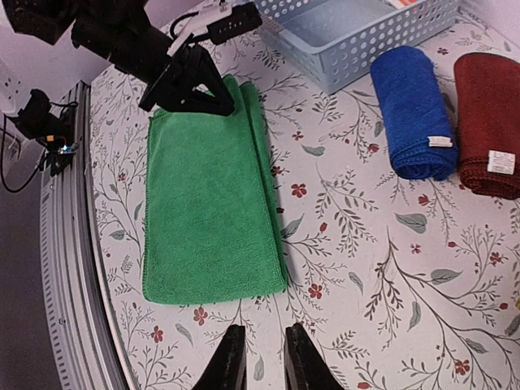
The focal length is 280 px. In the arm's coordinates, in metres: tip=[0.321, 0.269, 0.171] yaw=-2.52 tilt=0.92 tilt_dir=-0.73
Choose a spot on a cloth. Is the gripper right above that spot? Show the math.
Cloth: pixel (409, 93)
Spot straight below the gripper: (313, 321)
Error right in the image: about 0.122 m
Error up in the image: about 0.189 m
Image right, in the arm's axes = (cos(yaw), sin(yaw)) = (cos(-2.52), sin(-2.52)) = (-0.813, -0.582)
Image up, in the arm's axes = (-sin(yaw), cos(yaw)) = (0.582, -0.813)
Move = error right * image right + error up * image up = 0.122 * (-0.813, -0.582) + 0.189 * (0.582, -0.813) = (0.011, -0.225) m
New position = tip + move = (0.321, 0.269) + (0.011, -0.225) = (0.332, 0.044) m
Length of the move = sqrt(0.011^2 + (-0.225)^2) = 0.225 m
Lined up (within 0.02 m)? 0.225 >= 0.02, so no
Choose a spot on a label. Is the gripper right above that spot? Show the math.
Label: pixel (500, 162)
Spot straight below the gripper: (313, 321)
Error right in the image: about 0.184 m
Error up in the image: about 0.101 m
Image right, in the arm's axes = (cos(yaw), sin(yaw)) = (cos(-2.52), sin(-2.52)) = (-0.813, -0.582)
Image up, in the arm's axes = (-sin(yaw), cos(yaw)) = (0.582, -0.813)
Move = error right * image right + error up * image up = 0.184 * (-0.813, -0.582) + 0.101 * (0.582, -0.813) = (-0.091, -0.189) m
New position = tip + move = (0.321, 0.269) + (-0.091, -0.189) = (0.230, 0.080) m
Length of the move = sqrt((-0.091)^2 + (-0.189)^2) = 0.210 m
Lined up (within 0.02 m)? 0.210 >= 0.02, so no
